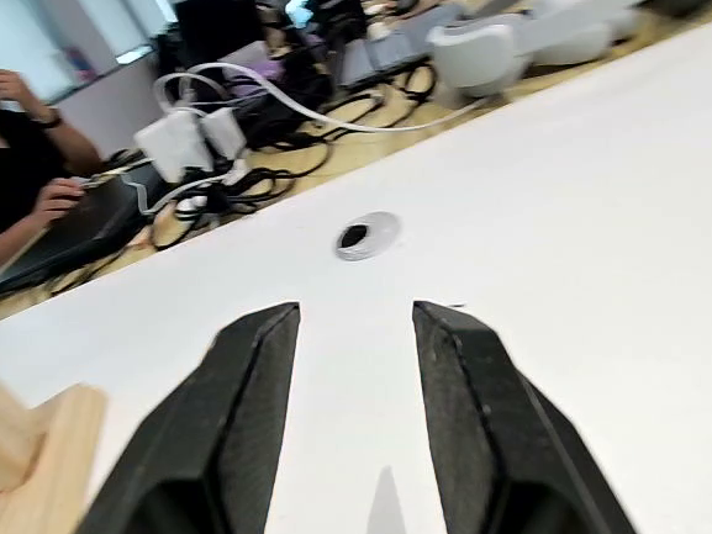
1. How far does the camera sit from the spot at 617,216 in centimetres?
21.4 cm
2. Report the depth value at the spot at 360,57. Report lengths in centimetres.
71.3 cm
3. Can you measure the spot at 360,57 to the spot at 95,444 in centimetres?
71.2 cm
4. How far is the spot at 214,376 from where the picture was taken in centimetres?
6.3 cm
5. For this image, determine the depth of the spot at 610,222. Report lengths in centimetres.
21.3 cm
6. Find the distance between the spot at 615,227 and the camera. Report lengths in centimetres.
20.9 cm
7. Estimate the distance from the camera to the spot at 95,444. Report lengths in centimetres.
24.1 cm
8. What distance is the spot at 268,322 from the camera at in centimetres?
7.7 cm
